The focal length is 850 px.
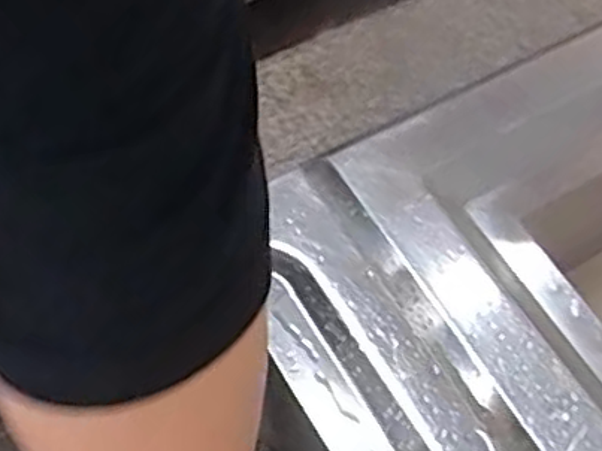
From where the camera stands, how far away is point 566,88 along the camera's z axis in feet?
1.922

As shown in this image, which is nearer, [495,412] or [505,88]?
[495,412]

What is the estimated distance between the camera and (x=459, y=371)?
0.457 meters

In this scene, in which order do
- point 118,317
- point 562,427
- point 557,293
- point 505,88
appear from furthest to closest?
point 505,88 → point 557,293 → point 562,427 → point 118,317

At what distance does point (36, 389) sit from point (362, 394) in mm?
259

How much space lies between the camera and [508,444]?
435 millimetres

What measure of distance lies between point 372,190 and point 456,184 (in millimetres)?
59

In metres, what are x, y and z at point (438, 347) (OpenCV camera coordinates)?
(0.076, 0.067, 0.465)

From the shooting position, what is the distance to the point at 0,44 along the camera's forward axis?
6.49 inches

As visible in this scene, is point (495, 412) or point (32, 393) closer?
point (32, 393)

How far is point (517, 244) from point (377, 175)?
96mm

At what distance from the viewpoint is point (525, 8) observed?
1677 mm

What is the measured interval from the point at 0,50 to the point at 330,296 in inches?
13.25

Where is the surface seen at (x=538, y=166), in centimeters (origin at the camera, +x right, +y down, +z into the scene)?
(15.4, -3.8, 54.9)

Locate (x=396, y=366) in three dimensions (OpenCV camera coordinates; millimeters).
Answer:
(52, 77, 462)

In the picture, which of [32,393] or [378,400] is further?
[378,400]

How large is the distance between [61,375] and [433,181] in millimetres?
356

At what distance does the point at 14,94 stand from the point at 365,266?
1.106ft

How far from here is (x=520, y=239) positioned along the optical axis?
1.707 ft

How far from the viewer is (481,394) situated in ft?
1.476

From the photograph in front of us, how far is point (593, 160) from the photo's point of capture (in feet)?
1.830

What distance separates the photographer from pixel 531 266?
0.510 meters

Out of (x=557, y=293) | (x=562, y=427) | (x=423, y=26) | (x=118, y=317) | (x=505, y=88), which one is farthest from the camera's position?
(x=423, y=26)
